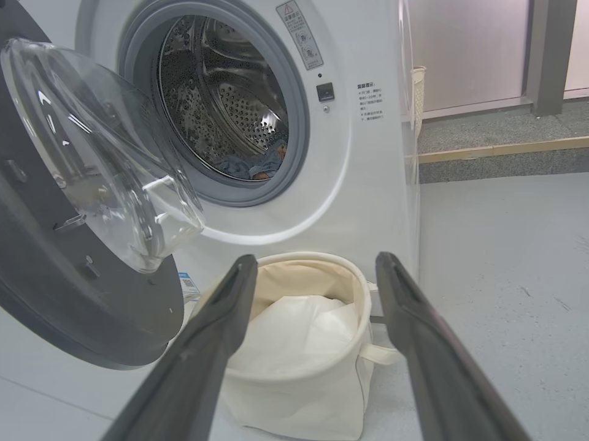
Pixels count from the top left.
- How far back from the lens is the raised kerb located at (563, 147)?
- The depth is 86.7 cm.
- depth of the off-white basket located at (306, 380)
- The camera is 36.0 cm from the off-white basket located at (306, 380).
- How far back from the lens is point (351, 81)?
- Close to 37.6 cm.
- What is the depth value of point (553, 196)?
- Estimated at 83.1 cm.
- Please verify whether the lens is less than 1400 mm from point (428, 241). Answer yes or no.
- Yes
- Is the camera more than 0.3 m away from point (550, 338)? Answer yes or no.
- Yes
